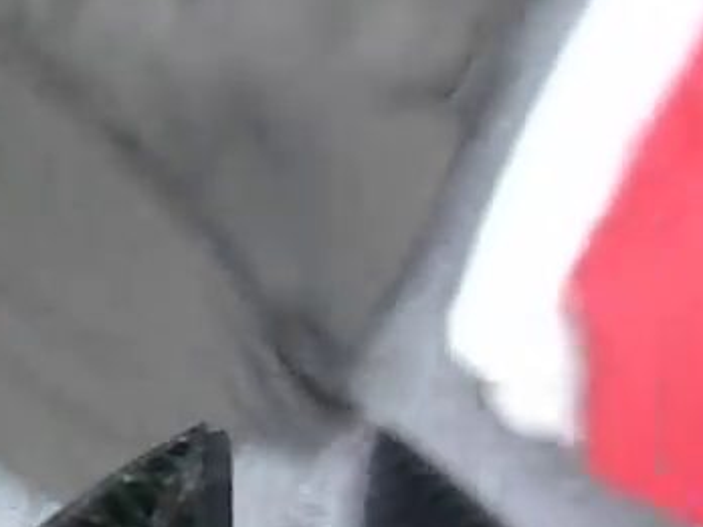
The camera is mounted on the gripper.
[INFO] the olive shirt located at (59, 164) range from camera: 18.0 cm
[INFO] closer to viewer point (447, 451) vs point (562, 227): point (562, 227)
[INFO] depth margin point (43, 350) over point (663, 453): 3.7 cm
[INFO] point (263, 408)–the olive shirt located at (59, 164) distance: 6.6 cm
[INFO] depth of point (530, 29): 18.7 cm
[INFO] measured depth of point (231, 398): 19.5 cm
